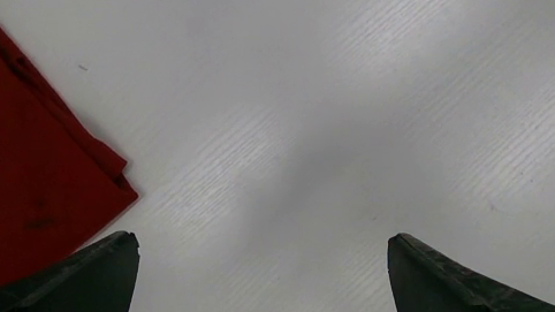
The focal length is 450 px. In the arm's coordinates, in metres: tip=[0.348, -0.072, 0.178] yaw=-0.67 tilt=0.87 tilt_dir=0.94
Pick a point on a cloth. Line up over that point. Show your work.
Cloth: pixel (15, 185)
Where the gripper would land: (284, 207)
Error right in the picture ≈ -0.172 m
Error up in the picture ≈ 0.017 m
Picture right, in the arm's axes = (cos(yaw), sin(yaw)) = (cos(-0.67), sin(-0.67)) = (0.784, -0.621)
Picture up, in the arm's axes = (-sin(yaw), cos(yaw)) = (0.621, 0.784)
Move = error right · picture right + error up · picture up = -0.172 · (0.784, -0.621) + 0.017 · (0.621, 0.784) = (-0.124, 0.120) m
New position = tip + move = (0.348, -0.072) + (-0.124, 0.120) = (0.224, 0.048) m
Distance to move = √((-0.124)² + 0.120²) = 0.173 m
Lined up before the move (within 0.02 m)? 0.173 ≥ 0.02, so no
